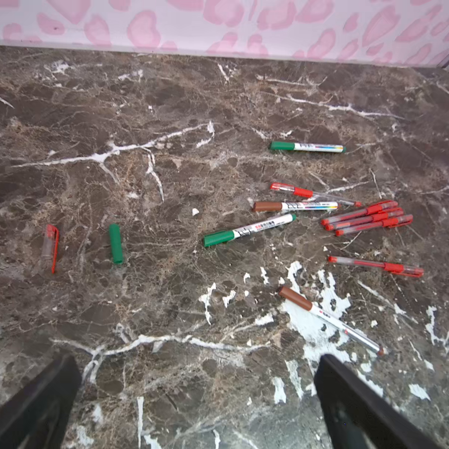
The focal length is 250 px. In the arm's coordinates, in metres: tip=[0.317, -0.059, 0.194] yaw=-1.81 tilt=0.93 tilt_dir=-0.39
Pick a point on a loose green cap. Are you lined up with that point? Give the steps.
Loose green cap: at (116, 243)
Spot straight below the gripper: (154, 360)
Error right in the picture ≈ -0.052 m
Error up in the picture ≈ 0.111 m
Picture right, in the arm's axes = (cos(yaw), sin(yaw)) = (cos(-1.81), sin(-1.81)) = (-0.237, -0.972)
Picture up, in the arm's axes = (-sin(yaw), cos(yaw)) = (0.972, -0.237)
Move = error right × picture right + error up × picture up = -0.052 × (-0.237, -0.972) + 0.111 × (0.972, -0.237) = (0.120, 0.024) m
Goal = tip + move = (0.317, -0.059) + (0.120, 0.024) = (0.437, -0.035) m
Distance to move = √(0.120² + 0.024²) = 0.122 m
Lined up (within 0.02 m)? 0.122 ≥ 0.02, so no
